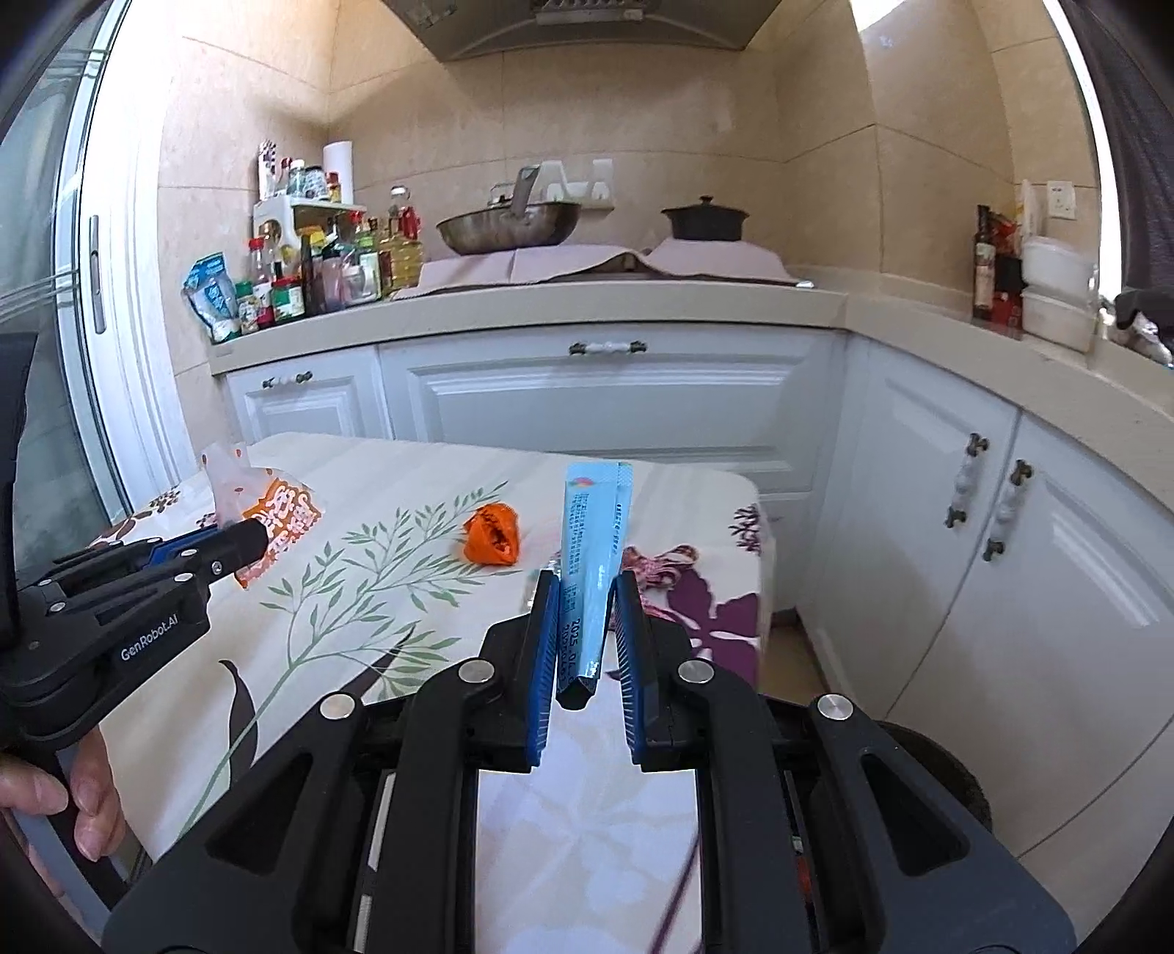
Q1. Is the orange wrapper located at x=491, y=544 too wide for the robot's fingers, which open to 5cm?
A1. No

Q2. would the long light-blue packet travel farther from the camera or closer to it on its way to the orange wrapper?
A2. Farther

